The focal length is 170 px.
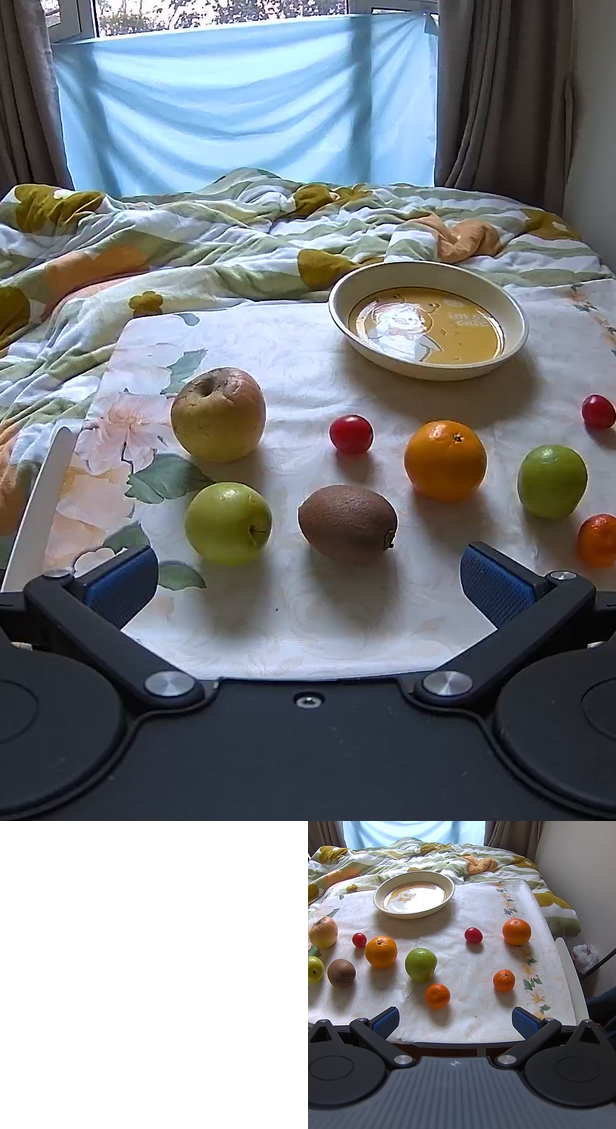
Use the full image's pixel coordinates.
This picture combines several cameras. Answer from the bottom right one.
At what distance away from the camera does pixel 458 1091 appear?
1.73 inches

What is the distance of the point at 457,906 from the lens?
0.39m

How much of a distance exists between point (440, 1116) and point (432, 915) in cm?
37.3

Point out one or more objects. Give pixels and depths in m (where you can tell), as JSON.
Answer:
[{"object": "white plastic bag", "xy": [585, 957], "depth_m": 0.683}, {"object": "wall", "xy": [593, 868]}, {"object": "mandarin", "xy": [437, 995], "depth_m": 0.242}]

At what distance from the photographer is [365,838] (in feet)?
3.49

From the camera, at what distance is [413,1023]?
24.5cm

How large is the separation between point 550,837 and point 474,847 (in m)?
0.57

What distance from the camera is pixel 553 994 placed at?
27.9 centimetres

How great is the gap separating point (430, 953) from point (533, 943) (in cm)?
21.2

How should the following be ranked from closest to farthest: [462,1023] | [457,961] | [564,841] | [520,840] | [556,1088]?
[556,1088] → [462,1023] → [457,961] → [564,841] → [520,840]

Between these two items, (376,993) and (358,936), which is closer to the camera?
(376,993)

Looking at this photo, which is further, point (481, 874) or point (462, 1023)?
point (481, 874)

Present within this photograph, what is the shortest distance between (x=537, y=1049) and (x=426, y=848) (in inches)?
51.16

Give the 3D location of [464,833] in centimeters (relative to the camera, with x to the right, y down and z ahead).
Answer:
(3.4, -123.5, 117.8)

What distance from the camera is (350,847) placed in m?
1.06

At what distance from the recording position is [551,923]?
1.849 feet

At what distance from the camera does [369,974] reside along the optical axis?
28.1 centimetres

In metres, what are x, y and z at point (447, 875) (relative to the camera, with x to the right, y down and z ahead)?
(-0.059, -0.436, 0.688)
